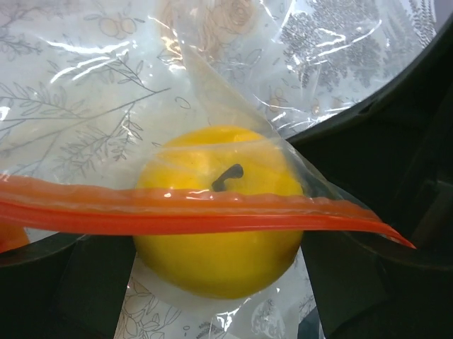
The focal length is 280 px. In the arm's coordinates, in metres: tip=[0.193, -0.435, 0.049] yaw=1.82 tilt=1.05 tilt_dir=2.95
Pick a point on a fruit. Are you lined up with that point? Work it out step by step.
Fruit: at (216, 265)
Going straight down, the gripper lands at: (193, 202)
Error right in the picture ≈ -0.024 m (measured in the arm's xy plane; from this camera angle, the point appears right of the landing spot)
Error up in the picture ≈ -0.019 m
Picture right, in the arm's axes = (cos(yaw), sin(yaw)) = (cos(1.82), sin(1.82)) = (-0.247, 0.969)
Picture up, in the arm's axes = (-sin(yaw), cos(yaw)) = (-0.969, -0.247)
Move = error right · picture right + error up · picture up = -0.024 · (-0.247, 0.969) + (-0.019) · (-0.969, -0.247) = (0.024, -0.019) m
New position = tip + move = (0.193, -0.435) + (0.024, -0.019) = (0.217, -0.454) m
Distance to move = √(0.024² + (-0.019)²) = 0.031 m
Lined up (within 0.02 m)? 0.031 ≥ 0.02, so no
